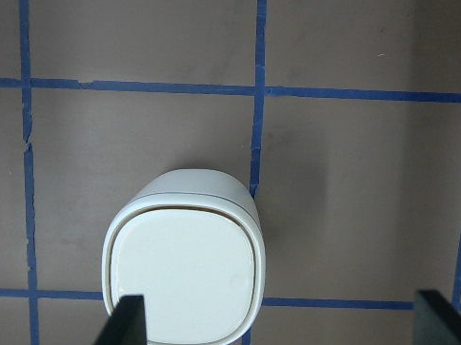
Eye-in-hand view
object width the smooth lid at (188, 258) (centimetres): 11
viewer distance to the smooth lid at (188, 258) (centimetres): 35
